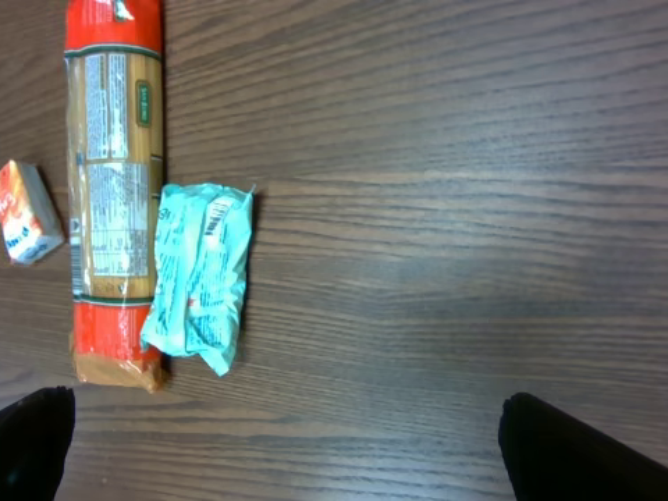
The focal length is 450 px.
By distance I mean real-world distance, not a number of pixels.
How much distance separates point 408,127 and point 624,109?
11.1cm

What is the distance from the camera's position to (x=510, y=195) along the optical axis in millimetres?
267

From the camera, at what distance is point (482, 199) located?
0.890 ft

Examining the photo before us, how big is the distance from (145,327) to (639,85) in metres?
0.320

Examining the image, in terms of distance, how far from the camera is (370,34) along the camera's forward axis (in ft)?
0.944

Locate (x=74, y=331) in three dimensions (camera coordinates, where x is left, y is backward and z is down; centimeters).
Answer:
(21.6, -35.4, 6.8)

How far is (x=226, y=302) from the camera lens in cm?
29.9

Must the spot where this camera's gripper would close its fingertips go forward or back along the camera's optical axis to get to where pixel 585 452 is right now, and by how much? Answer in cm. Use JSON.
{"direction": "back", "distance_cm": 2.2}

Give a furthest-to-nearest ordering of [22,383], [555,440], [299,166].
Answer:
[22,383] → [299,166] → [555,440]

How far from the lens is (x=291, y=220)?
30.6cm

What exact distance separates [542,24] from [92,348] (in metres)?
0.359

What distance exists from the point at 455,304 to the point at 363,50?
0.551 feet

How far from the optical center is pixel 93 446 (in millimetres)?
361

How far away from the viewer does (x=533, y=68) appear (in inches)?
10.33

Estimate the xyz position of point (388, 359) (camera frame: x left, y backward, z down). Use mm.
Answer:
(-34, -288, 68)

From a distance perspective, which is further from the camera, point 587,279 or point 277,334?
point 277,334

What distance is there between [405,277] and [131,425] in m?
0.250

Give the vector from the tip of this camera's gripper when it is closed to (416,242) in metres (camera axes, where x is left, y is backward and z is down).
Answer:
(-0.060, -0.188, -0.039)

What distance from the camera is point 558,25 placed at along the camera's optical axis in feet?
0.849

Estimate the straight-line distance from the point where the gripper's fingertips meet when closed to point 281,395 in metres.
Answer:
0.227

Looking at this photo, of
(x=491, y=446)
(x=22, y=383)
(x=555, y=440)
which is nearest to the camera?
(x=555, y=440)

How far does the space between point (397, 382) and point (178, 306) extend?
0.149 m

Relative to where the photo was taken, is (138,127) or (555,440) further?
(138,127)

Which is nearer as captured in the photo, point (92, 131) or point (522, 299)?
point (522, 299)

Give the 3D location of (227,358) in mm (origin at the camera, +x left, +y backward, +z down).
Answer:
(71, -294, 71)

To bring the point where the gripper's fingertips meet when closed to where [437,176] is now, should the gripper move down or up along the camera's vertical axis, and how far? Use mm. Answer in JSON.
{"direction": "up", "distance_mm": 79}

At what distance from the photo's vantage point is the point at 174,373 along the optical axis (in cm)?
33.5
